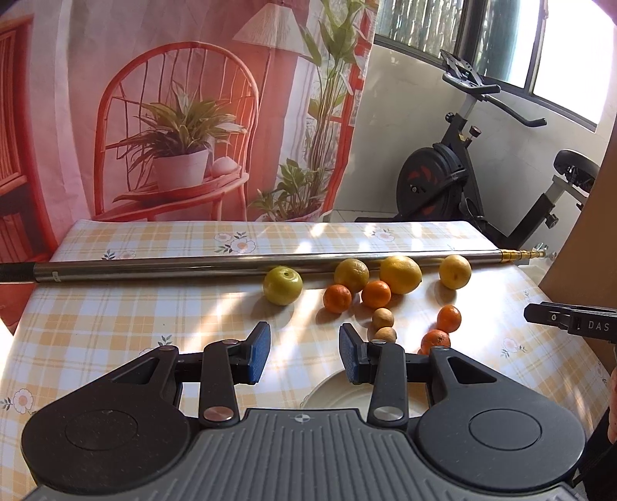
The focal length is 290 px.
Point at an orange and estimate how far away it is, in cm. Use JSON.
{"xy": [376, 295], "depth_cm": 35.5}
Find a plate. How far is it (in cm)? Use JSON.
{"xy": [335, 392], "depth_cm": 24.9}
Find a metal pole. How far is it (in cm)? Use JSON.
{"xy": [204, 266], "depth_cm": 34.9}
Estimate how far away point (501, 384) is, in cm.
6.2
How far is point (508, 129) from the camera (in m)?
1.043
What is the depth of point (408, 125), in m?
1.405
